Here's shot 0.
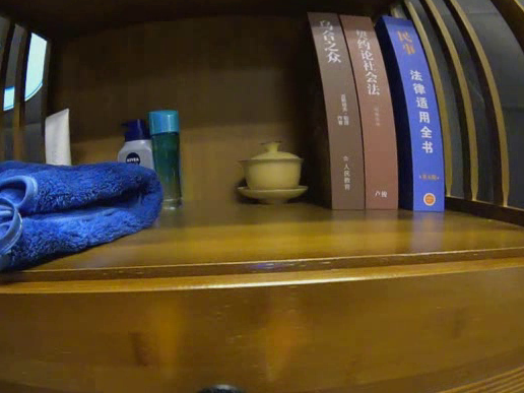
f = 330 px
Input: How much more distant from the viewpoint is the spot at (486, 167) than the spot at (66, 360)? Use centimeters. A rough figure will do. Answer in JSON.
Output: {"result_cm": 19}
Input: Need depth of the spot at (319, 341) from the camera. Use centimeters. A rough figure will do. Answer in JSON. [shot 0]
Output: {"result_cm": 12}
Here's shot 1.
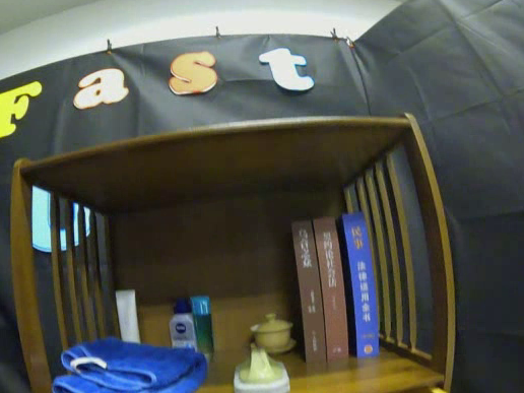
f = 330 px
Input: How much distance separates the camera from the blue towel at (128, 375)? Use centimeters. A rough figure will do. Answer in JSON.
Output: {"result_cm": 34}
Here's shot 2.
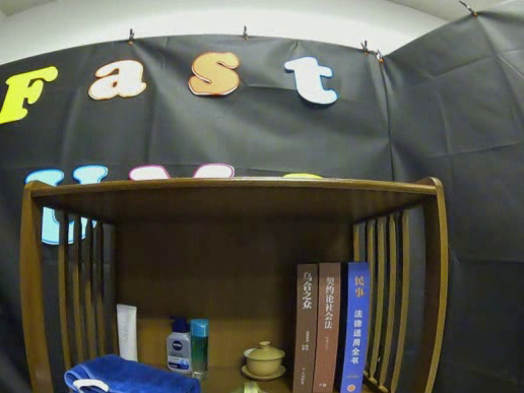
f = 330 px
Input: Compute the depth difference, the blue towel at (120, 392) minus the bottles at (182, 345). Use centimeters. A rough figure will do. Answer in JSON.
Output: {"result_cm": -24}
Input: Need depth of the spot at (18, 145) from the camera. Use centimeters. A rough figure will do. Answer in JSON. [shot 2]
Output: {"result_cm": 107}
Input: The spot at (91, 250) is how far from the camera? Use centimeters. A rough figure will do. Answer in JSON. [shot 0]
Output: {"result_cm": 17}
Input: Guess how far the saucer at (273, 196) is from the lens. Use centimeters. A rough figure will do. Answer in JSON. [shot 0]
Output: {"result_cm": 40}
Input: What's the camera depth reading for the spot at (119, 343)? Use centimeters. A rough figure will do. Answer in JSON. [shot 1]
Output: {"result_cm": 43}
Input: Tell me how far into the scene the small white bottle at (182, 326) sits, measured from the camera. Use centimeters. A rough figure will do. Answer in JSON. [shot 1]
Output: {"result_cm": 59}
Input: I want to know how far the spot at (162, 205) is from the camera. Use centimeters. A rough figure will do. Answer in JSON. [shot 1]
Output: {"result_cm": 70}
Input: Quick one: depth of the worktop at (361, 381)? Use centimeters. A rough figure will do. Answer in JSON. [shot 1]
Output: {"result_cm": 36}
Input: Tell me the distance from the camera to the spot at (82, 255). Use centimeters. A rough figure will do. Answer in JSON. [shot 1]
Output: {"result_cm": 53}
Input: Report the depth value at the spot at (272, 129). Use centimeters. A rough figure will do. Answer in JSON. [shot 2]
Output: {"result_cm": 120}
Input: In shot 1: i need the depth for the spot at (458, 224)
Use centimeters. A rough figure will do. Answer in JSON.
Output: {"result_cm": 91}
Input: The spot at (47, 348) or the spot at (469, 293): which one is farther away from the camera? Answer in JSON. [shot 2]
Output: {"result": "spot at (469, 293)"}
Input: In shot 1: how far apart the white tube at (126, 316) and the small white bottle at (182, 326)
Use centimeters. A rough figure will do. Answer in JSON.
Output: {"result_cm": 12}
